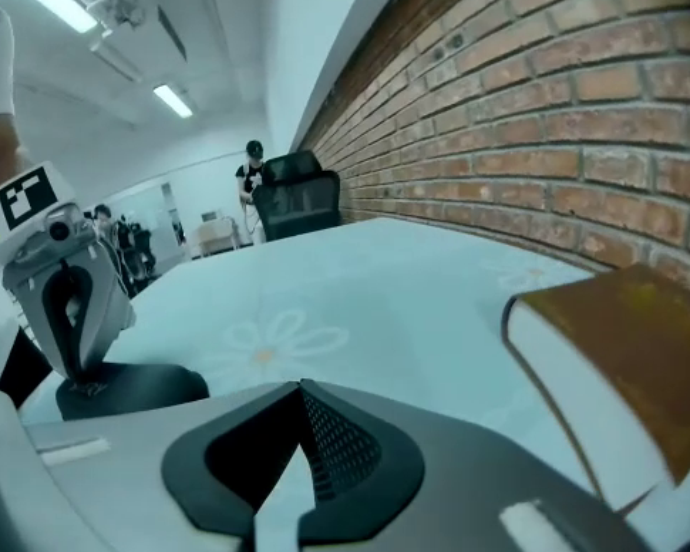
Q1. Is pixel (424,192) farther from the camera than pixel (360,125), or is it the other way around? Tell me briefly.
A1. I'd go with pixel (360,125).

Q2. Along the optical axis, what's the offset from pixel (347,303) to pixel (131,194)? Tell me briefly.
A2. Pixel (131,194) is 89.6 inches farther back.

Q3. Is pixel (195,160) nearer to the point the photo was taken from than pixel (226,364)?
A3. nope

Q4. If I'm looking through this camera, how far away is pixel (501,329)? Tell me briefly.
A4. It's 7.2 inches away.

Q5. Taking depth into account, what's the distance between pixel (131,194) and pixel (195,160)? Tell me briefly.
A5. I'd say 54.4 inches.

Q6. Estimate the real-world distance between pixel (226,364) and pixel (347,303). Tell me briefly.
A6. It comes to 6.2 inches.

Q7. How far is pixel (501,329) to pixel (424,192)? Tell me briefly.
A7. Looks like 21.6 inches.

